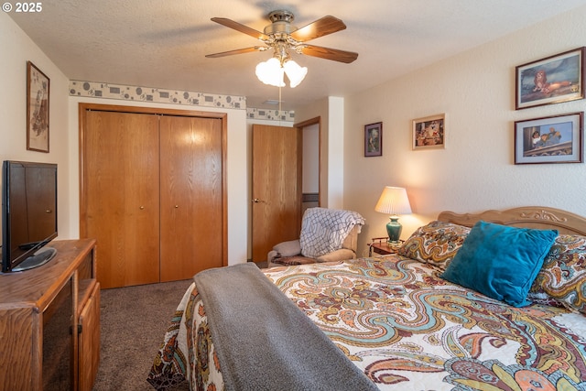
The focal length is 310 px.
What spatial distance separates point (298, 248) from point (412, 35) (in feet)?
7.56

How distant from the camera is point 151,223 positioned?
366 cm

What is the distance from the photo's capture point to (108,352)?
7.45 ft

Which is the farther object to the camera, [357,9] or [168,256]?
[168,256]

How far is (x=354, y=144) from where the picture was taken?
3.80m

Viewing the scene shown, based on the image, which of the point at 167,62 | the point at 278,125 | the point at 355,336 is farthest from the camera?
the point at 278,125

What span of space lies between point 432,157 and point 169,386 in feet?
8.73

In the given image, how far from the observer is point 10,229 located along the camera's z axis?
136 cm

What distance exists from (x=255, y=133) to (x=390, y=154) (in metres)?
1.98

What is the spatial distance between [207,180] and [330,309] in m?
2.78

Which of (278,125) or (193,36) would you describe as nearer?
(193,36)

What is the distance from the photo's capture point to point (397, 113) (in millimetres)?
3154

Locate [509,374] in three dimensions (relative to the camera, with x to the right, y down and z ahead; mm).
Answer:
(695, 576, 996)

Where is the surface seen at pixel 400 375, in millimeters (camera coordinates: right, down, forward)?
(338, 566, 974)

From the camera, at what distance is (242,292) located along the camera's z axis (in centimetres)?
162

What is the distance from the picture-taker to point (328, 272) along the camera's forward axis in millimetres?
2076

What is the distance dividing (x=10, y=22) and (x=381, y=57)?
8.57 feet

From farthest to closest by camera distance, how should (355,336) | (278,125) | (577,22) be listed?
(278,125) > (577,22) > (355,336)

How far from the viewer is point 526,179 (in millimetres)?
2105

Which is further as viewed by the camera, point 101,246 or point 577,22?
point 101,246

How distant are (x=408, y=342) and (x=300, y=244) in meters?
2.34

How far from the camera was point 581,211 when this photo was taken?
6.05 feet

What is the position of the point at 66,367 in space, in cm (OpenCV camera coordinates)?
(-113, 86, 154)
